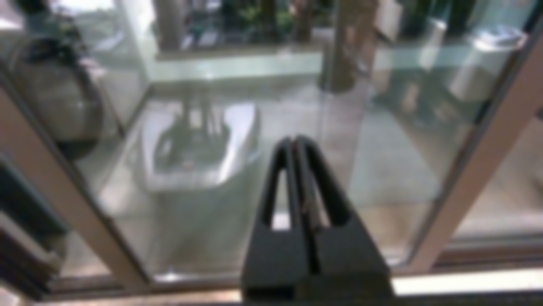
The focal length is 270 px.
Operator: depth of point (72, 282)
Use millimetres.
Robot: 971 millimetres.
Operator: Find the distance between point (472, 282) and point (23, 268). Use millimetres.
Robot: 1501 millimetres.
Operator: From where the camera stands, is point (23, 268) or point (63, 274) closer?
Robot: Point (23, 268).
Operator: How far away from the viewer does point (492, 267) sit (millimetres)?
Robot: 973 millimetres.
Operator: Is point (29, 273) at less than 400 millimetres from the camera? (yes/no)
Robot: No.
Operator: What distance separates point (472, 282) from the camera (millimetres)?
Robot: 943 millimetres.
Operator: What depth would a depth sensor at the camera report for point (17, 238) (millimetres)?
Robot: 867 millimetres.
